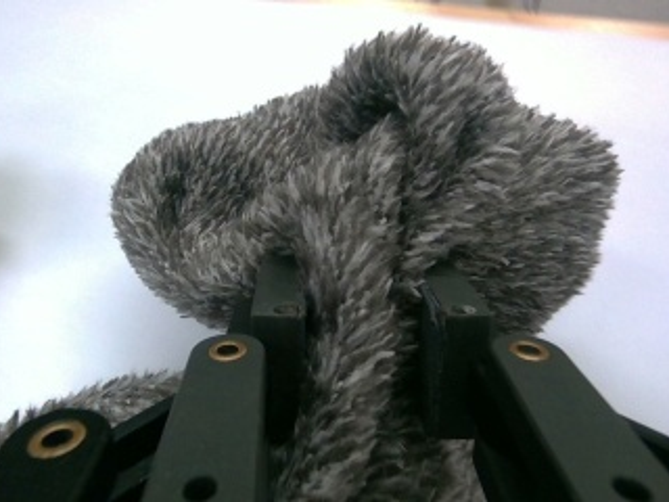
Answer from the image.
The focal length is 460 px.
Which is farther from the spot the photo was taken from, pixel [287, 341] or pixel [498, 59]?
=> Pixel [498, 59].
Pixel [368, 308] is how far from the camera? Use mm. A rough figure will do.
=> About 79 mm.
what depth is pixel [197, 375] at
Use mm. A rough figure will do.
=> About 64 mm.
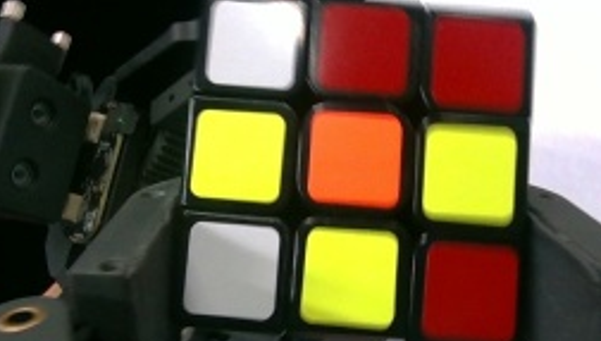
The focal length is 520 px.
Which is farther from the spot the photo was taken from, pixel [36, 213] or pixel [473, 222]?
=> Pixel [36, 213].
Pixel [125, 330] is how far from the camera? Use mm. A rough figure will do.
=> About 66 mm.
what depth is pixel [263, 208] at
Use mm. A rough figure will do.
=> About 82 mm.
